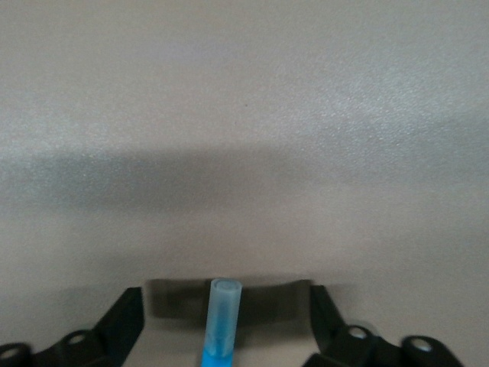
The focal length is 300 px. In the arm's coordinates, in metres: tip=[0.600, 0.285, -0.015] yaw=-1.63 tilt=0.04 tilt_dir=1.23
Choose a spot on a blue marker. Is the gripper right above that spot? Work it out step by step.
Blue marker: at (219, 321)
Where the gripper would land: (227, 292)
Gap right in the picture: about -0.002 m
Gap up in the picture: about -0.003 m
Picture right, in the arm's axes = (cos(yaw), sin(yaw)) = (cos(-1.63), sin(-1.63)) = (-0.059, -0.998)
Picture up, in the arm's axes = (-sin(yaw), cos(yaw)) = (0.998, -0.059)
Move = gap right * picture right + gap up * picture up = -0.002 * (-0.059, -0.998) + (-0.003) * (0.998, -0.059) = (-0.003, 0.002) m
Target = tip + move = (0.600, 0.285) + (-0.003, 0.002) = (0.597, 0.287) m
Length of the move = sqrt((-0.003)^2 + 0.002^2) = 0.004 m
Lined up (within 0.02 m)? 0.004 < 0.02, so yes
